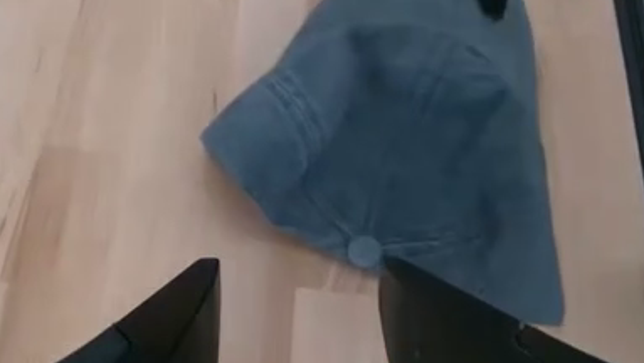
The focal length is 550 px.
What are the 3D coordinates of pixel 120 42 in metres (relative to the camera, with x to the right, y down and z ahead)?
(-0.116, -0.080, 0.303)

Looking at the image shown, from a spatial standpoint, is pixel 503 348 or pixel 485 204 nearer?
pixel 503 348

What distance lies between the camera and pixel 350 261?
282 millimetres

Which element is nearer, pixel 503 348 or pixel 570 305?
pixel 503 348

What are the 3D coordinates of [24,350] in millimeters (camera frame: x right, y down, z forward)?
(-139, 79, 236)

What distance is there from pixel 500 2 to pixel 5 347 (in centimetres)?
26.2

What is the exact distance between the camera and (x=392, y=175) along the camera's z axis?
0.289m

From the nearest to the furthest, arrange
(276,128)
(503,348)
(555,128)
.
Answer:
(503,348), (276,128), (555,128)

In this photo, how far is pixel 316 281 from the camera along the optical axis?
27.6 centimetres

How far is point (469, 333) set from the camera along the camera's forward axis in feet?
0.244

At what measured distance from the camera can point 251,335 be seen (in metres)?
0.260

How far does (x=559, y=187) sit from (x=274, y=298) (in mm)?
173

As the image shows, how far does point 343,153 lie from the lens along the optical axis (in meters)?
0.270

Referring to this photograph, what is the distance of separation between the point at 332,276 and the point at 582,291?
0.134m

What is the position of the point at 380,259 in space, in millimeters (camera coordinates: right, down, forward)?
(28, 39, 273)

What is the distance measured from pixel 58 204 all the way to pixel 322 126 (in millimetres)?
140

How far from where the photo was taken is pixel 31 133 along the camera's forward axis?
27.3 cm

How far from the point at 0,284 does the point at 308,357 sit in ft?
0.502

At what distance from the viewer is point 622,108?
35.1 cm

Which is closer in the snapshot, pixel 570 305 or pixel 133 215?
pixel 133 215

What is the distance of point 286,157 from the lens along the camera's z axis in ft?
0.802

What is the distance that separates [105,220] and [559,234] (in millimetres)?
242

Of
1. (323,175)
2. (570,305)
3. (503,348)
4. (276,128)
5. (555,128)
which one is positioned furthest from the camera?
(555,128)
